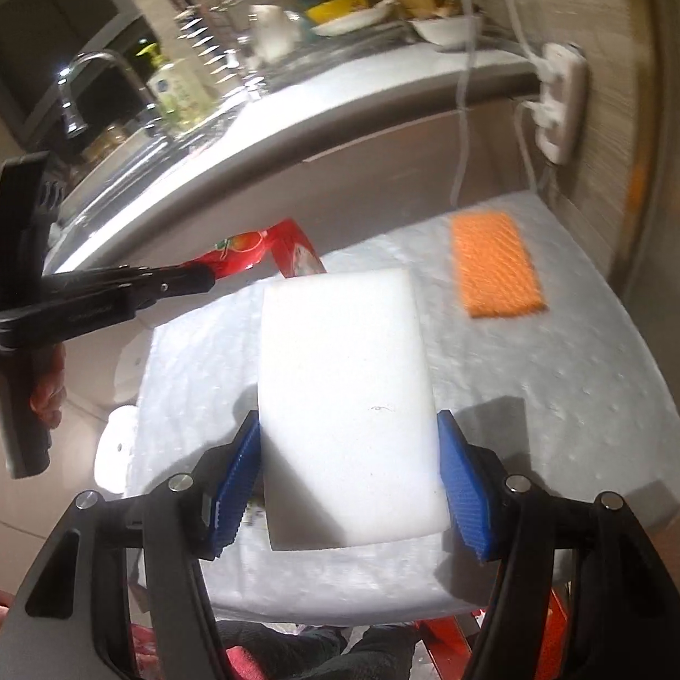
Q: Determine the physical width of the white foam block. Use centimeters. No need to be exact.
A: 6 centimetres
Q: Distance, the white foam block at column 349, row 394 to the red wrapper at column 261, row 249, in centimeters? No need to be exact.
A: 15 centimetres
